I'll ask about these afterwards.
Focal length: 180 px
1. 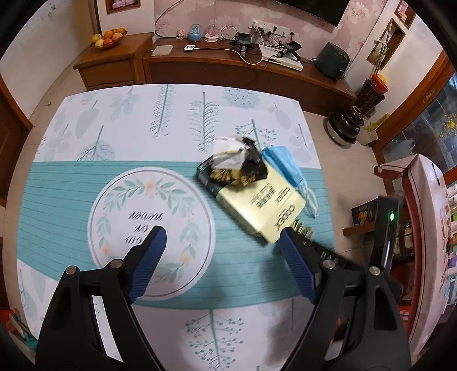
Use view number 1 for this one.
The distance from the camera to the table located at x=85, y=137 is 267 mm.
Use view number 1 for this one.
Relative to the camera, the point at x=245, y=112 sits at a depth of 351 mm.
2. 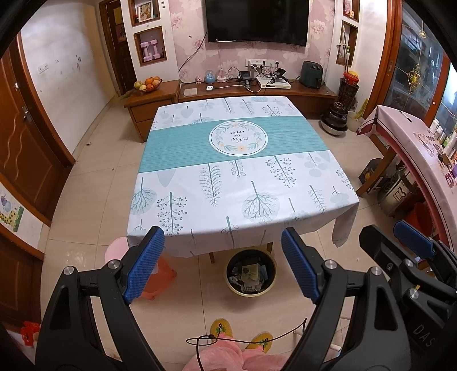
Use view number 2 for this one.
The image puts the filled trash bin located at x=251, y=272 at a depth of 782 mm.
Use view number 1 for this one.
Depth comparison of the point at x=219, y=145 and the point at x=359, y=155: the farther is the point at x=359, y=155.
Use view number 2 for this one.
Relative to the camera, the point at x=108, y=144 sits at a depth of 1729 mm.
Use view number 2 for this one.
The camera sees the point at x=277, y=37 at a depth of 1352 mm.
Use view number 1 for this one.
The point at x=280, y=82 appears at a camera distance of 1145 mm.
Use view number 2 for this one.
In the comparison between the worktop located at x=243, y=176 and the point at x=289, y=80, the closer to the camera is the worktop located at x=243, y=176.
